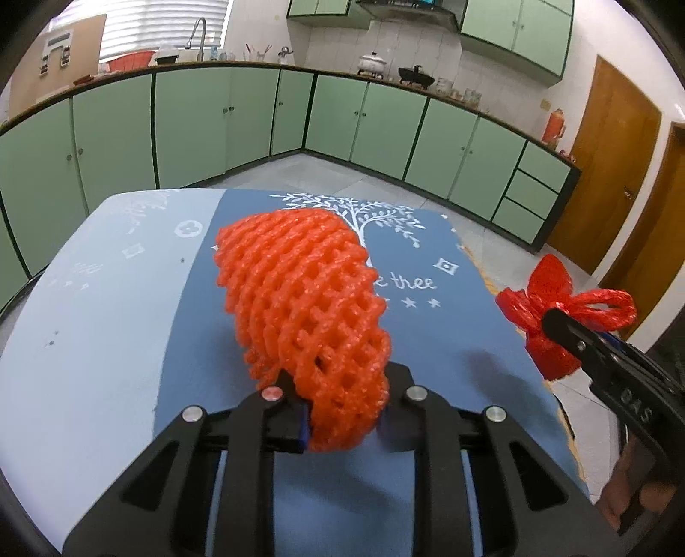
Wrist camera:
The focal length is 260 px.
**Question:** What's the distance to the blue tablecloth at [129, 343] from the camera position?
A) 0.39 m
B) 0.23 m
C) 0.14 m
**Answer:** C) 0.14 m

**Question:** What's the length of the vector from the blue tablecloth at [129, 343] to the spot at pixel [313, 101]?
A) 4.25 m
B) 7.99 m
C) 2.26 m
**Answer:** C) 2.26 m

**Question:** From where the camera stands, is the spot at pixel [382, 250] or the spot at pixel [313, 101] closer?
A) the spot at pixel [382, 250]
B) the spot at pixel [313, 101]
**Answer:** A) the spot at pixel [382, 250]

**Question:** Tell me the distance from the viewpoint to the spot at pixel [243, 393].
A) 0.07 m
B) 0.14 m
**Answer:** B) 0.14 m

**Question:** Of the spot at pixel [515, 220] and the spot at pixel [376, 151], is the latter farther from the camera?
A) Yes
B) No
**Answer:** A) Yes

